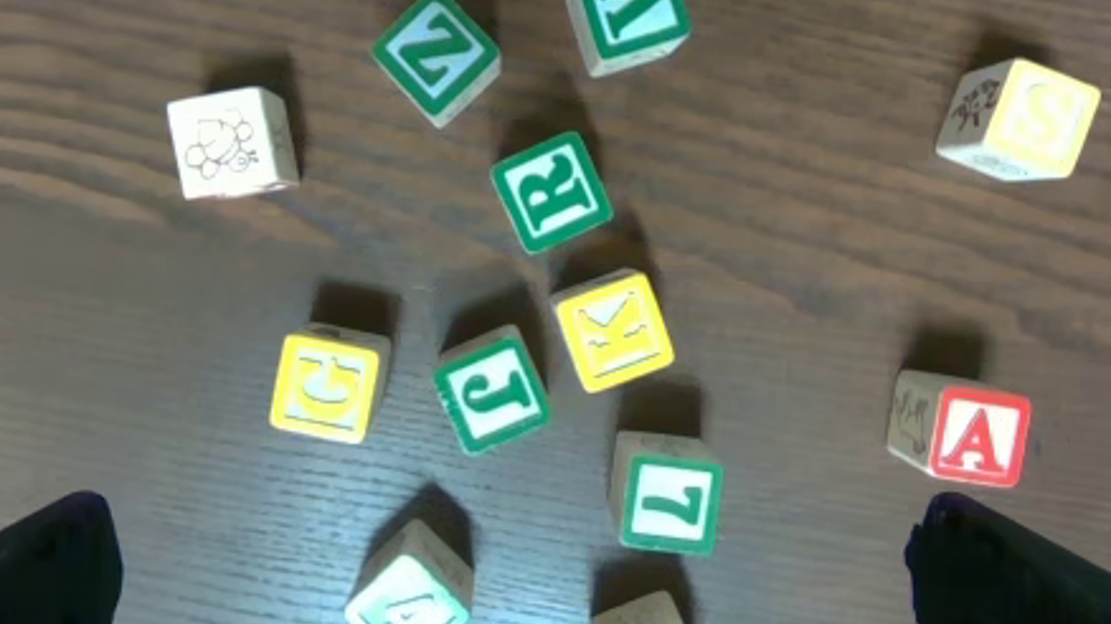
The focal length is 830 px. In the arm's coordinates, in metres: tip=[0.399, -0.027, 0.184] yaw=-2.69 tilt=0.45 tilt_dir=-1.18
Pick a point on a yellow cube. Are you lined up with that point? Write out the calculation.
Yellow cube: at (612, 323)
Where the gripper would land: (488, 357)
Offset right in the image ≈ 0.038 m
Offset up in the image ≈ 0.012 m
Image right, in the arm's axes = (cos(yaw), sin(yaw)) = (cos(-2.69), sin(-2.69)) = (-0.900, -0.436)
Image up, in the arm's axes = (-sin(yaw), cos(yaw)) = (0.436, -0.900)
Move = offset right · image right + offset up · image up = 0.038 · (-0.900, -0.436) + 0.012 · (0.436, -0.900) = (-0.029, -0.027) m
New position = tip + move = (0.399, -0.027) + (-0.029, -0.027) = (0.370, -0.054) m
Length of the move = √((-0.029)² + (-0.027)²) = 0.040 m
Lined up (within 0.02 m)? 0.040 ≥ 0.02, so no
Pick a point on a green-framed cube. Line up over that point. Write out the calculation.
Green-framed cube: at (437, 57)
Where the gripper would land: (488, 357)
Offset right in the image ≈ -0.016 m
Offset up in the image ≈ 0.092 m
Image right, in the arm's axes = (cos(yaw), sin(yaw)) = (cos(-2.69), sin(-2.69)) = (-0.900, -0.436)
Image up, in the arm's axes = (-sin(yaw), cos(yaw)) = (0.436, -0.900)
Move = offset right · image right + offset up · image up = -0.016 · (-0.900, -0.436) + 0.092 · (0.436, -0.900) = (0.055, -0.076) m
New position = tip + move = (0.399, -0.027) + (0.055, -0.076) = (0.454, -0.103) m
Length of the move = √(0.055² + (-0.076)²) = 0.094 m
Lined up already (within 0.02 m)? 0.094 ≥ 0.02, so no
